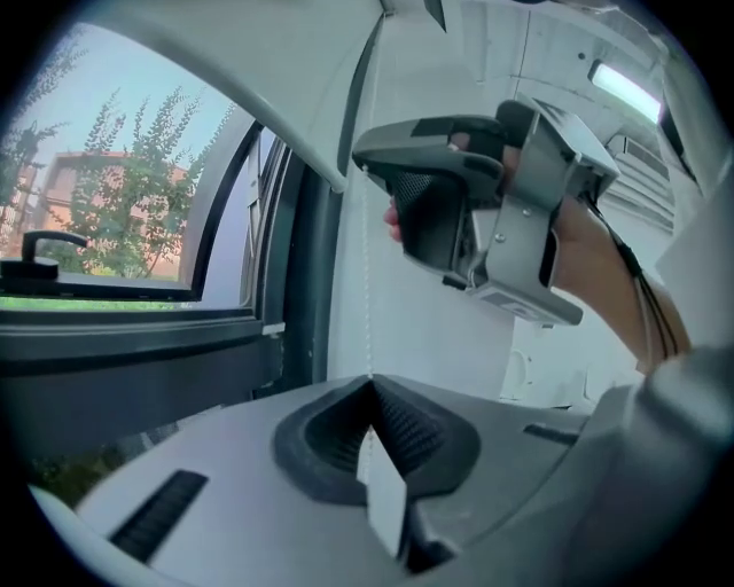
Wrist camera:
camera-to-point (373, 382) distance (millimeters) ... 81
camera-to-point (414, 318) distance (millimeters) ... 198
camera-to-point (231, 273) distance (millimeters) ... 258
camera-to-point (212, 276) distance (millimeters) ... 274
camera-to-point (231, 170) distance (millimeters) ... 233
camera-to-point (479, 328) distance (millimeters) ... 171
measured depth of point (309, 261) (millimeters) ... 207
